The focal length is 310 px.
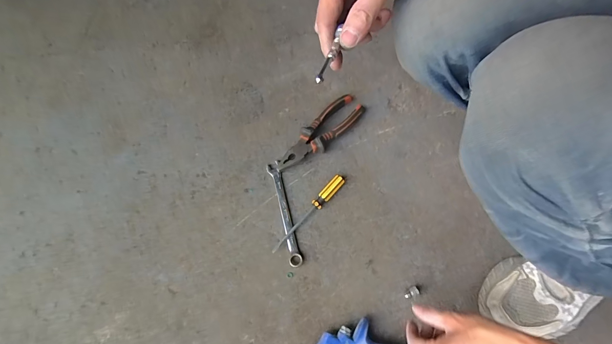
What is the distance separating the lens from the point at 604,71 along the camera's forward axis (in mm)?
150

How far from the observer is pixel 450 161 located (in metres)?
0.552

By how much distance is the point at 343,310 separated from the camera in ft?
1.548

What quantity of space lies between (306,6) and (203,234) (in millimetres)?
530

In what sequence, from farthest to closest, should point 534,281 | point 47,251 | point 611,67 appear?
point 47,251, point 534,281, point 611,67

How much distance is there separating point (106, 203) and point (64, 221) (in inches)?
2.86

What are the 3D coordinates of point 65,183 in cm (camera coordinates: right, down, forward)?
(-43.4, 2.0, 55.8)

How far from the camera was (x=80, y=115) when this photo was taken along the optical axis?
599 mm

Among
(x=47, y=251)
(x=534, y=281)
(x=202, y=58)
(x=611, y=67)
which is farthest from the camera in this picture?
(x=202, y=58)

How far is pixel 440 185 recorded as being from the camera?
539 millimetres

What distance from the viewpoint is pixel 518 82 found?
0.176 meters

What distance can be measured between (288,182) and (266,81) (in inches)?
8.57

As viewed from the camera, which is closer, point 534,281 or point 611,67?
point 611,67

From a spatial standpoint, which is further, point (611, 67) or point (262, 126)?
point (262, 126)

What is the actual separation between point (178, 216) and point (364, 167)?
0.333 m

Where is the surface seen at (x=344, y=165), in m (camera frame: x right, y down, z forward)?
(0.068, -0.011, 0.547)

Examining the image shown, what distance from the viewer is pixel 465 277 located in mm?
486

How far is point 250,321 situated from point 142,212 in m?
0.260

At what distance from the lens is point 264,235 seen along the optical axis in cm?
51.2

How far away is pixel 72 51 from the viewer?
2.154ft

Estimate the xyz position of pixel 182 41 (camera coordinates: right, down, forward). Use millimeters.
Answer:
(-264, -279, 658)

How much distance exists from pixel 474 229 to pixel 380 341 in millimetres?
231
